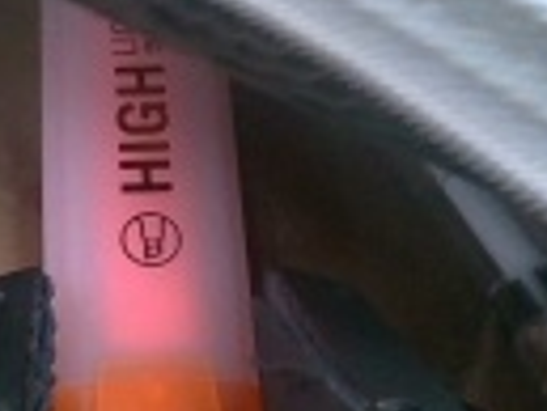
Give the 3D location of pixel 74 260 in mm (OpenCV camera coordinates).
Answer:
(-20, 6, 92)

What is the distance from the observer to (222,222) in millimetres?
97

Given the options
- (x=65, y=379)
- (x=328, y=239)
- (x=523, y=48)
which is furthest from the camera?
(x=328, y=239)

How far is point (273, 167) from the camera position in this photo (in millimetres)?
132

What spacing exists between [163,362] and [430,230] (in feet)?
0.179

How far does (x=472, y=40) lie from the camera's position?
6.5cm

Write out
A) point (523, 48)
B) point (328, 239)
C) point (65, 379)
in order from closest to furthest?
point (523, 48)
point (65, 379)
point (328, 239)

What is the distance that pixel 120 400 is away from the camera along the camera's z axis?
0.276ft

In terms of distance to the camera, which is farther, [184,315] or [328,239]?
[328,239]

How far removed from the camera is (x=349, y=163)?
133 millimetres

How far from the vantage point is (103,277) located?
0.091m

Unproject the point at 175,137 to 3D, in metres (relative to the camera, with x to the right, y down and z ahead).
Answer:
(-0.011, -0.007, 0.099)

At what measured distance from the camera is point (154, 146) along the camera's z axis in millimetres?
98

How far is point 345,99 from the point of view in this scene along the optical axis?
0.256 feet

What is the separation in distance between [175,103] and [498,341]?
2.17 inches

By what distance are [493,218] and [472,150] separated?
0.064 m

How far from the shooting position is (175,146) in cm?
9.9

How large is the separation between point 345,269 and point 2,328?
6.0cm

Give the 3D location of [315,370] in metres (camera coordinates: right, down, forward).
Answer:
(0.003, 0.014, 0.079)

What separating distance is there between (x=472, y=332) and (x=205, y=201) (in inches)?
1.87
